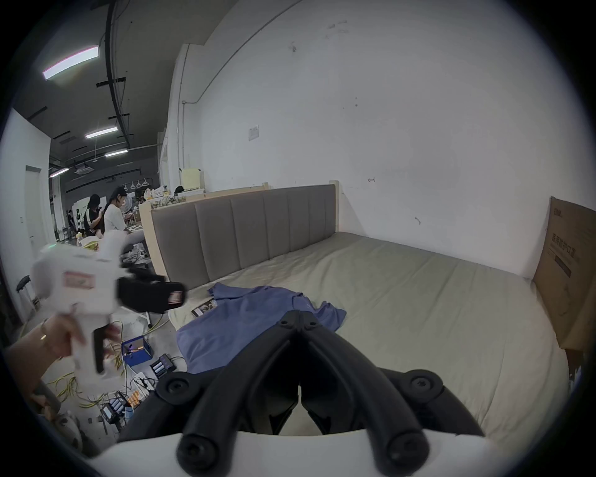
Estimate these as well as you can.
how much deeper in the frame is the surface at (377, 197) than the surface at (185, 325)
25.4 in.
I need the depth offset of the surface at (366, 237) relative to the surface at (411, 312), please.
28.5 in.
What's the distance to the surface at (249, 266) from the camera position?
32.8 in.
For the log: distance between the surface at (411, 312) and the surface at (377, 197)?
32.3 in.
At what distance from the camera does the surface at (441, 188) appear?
30.1 in.
